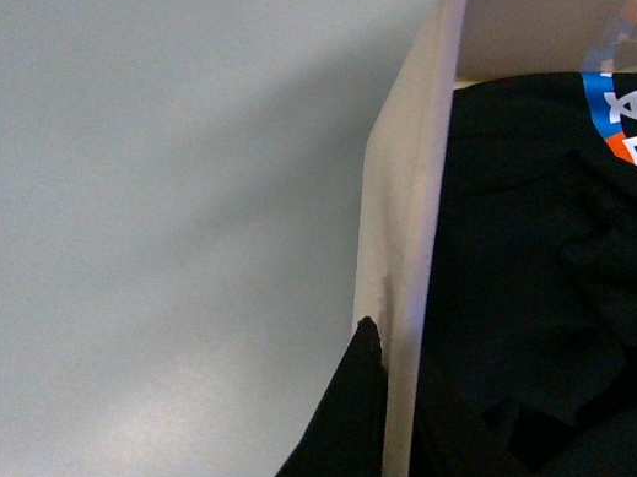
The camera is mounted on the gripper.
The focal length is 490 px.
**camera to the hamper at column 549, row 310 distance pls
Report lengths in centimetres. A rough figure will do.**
24 cm

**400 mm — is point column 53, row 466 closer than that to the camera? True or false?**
true

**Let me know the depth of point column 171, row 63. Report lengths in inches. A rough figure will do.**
13 in

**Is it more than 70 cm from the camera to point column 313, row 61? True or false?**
false

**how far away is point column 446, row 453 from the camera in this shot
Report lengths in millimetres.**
65 mm

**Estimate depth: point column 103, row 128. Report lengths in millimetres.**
324 mm

